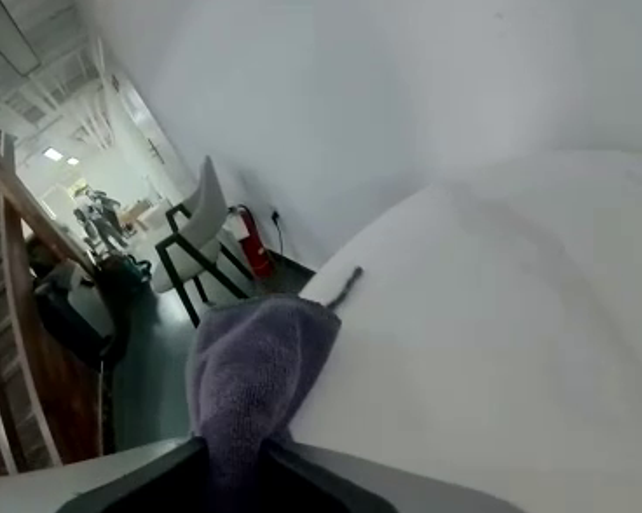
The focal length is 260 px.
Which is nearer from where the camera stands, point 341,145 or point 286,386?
point 286,386

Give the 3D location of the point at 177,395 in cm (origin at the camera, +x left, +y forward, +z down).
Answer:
(70.4, 107.1, 69.9)

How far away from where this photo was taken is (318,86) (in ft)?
2.116

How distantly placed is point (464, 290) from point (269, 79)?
2.731ft

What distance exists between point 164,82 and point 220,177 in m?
0.656

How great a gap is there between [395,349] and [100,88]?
445.4 cm

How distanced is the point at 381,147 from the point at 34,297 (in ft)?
6.094

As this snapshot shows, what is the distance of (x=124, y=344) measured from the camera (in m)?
1.432

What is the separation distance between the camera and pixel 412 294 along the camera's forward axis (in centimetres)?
17.1

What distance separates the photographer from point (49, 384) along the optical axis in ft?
2.187

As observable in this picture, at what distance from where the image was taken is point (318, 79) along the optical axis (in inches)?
24.80

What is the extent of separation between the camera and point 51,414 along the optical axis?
1.852 feet

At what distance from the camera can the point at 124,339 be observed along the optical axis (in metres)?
1.462

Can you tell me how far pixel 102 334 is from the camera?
1288 millimetres

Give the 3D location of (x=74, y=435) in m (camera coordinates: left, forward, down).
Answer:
(0.988, 0.605, 0.724)

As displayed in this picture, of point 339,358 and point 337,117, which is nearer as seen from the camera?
point 339,358

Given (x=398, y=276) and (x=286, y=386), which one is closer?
(x=286, y=386)

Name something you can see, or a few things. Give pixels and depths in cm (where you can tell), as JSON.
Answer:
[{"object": "purple cloth", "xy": [248, 370], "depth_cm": 9.2}, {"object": "round white table", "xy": [545, 381]}]
